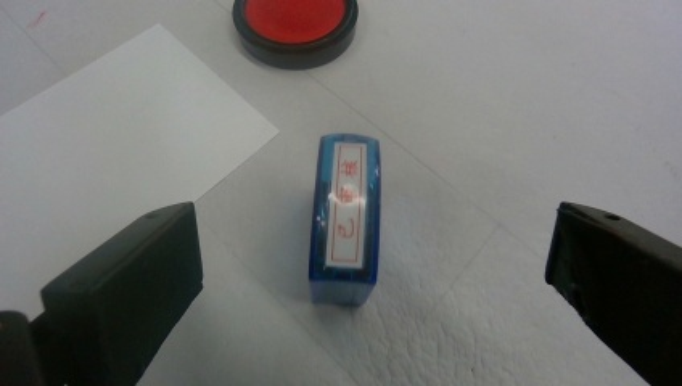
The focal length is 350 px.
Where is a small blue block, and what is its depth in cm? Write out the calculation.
Pixel: (346, 209)
Endpoints: (312, 217), (379, 221)
Size in pixels = √((379 − 312)² + (221 − 217)²) = 67 px
Real size ≈ 1.9 cm
Depth = focal length × real size / size in pixels = 350 × 1.9 / 67 = 9.9 cm
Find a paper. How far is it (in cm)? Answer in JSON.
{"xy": [121, 143], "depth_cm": 17.1}
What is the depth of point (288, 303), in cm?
14.4
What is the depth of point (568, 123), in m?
0.183
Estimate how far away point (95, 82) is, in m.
0.185
